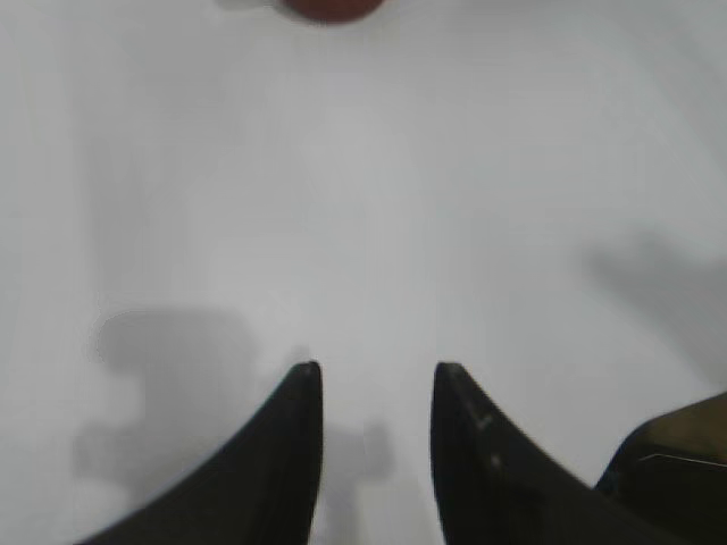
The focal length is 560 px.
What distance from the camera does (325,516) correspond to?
268mm

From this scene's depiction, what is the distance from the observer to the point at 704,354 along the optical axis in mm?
290

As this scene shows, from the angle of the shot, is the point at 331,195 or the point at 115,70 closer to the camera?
the point at 331,195

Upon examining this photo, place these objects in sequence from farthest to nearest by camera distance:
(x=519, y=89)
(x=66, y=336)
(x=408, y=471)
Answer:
(x=519, y=89)
(x=66, y=336)
(x=408, y=471)

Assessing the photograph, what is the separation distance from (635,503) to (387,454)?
11.6cm

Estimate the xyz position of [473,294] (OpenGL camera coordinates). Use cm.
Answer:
(6.0, -2.3, -30.8)

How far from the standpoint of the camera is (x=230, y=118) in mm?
365

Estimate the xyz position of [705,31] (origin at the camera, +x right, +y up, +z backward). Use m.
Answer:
(0.228, 0.148, -0.375)

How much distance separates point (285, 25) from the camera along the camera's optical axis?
0.395 meters

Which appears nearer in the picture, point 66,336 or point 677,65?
point 66,336

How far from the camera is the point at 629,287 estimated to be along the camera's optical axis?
30.6 cm

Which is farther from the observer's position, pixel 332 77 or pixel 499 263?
pixel 332 77

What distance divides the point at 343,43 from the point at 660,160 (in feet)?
0.710

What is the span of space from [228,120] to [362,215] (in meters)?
0.113

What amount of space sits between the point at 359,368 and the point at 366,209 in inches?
3.75

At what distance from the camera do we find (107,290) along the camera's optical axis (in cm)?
32.0

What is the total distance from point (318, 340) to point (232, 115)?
16.3 cm

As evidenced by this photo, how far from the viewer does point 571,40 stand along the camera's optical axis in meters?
0.377

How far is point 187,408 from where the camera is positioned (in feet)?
0.955

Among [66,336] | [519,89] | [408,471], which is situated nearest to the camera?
[408,471]

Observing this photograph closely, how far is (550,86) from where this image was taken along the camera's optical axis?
0.363 metres

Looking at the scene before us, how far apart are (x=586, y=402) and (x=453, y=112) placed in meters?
0.189

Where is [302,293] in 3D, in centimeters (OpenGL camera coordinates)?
(-3.4, -2.2, -31.3)
